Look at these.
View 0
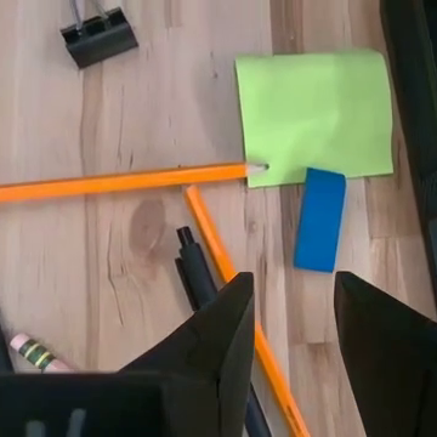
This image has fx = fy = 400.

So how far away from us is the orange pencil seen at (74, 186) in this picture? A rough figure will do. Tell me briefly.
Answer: About 18 centimetres from the camera.
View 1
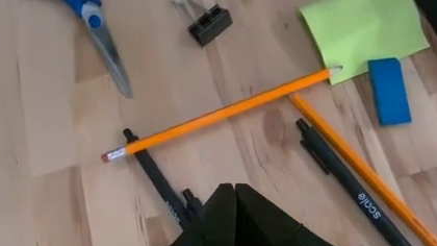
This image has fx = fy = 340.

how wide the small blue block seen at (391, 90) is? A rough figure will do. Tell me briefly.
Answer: About 2 centimetres.
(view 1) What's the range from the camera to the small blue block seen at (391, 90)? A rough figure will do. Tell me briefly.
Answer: I'd estimate 23 centimetres.
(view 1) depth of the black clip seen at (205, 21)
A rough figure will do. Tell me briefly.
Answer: I'd say 28 centimetres.
